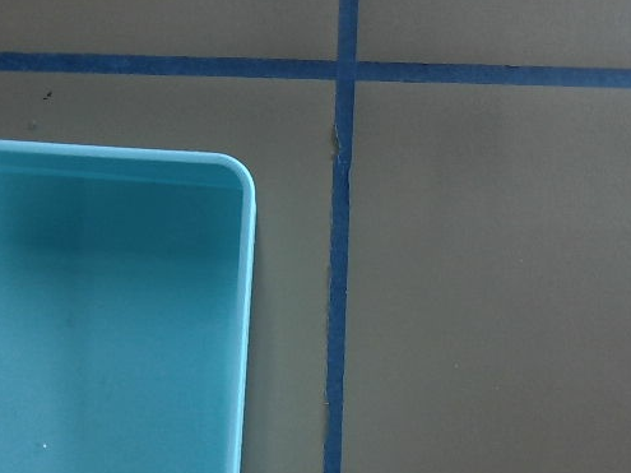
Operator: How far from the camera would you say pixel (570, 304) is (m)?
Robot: 0.326 m.
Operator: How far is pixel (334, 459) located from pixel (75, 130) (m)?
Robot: 0.232 m.
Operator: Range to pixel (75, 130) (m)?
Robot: 0.323 m.
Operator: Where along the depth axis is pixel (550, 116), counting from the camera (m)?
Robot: 0.321 m.
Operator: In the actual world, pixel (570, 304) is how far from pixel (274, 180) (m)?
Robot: 0.178 m.
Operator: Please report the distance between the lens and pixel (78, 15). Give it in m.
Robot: 0.320 m.
